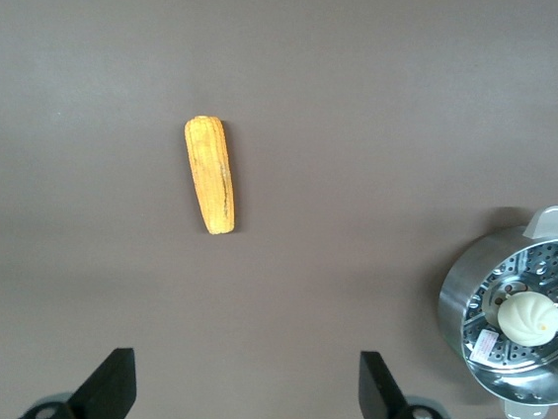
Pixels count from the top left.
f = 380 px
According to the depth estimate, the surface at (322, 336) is 0.581 m from the camera.
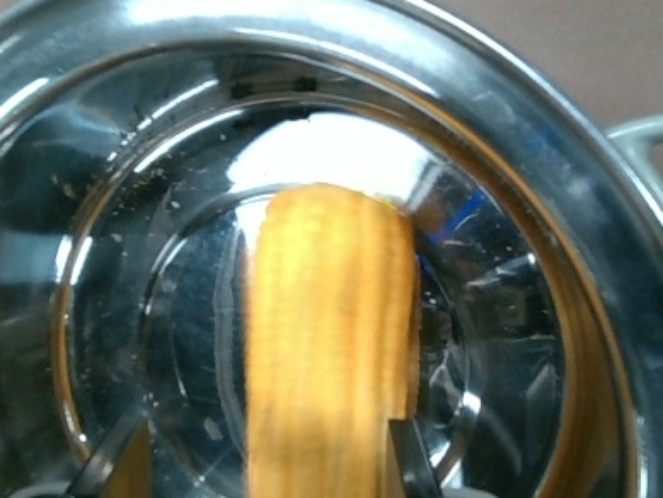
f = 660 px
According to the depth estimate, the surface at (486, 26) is 0.259 m from the camera.
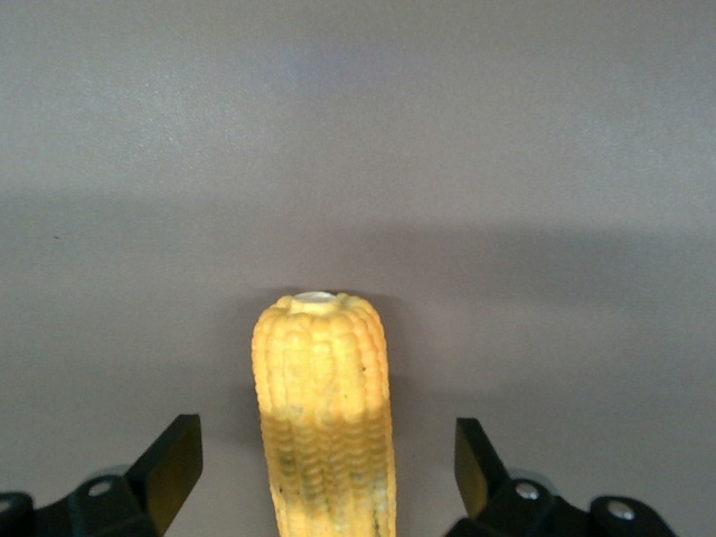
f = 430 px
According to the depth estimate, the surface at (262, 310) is 0.184 m from the camera.
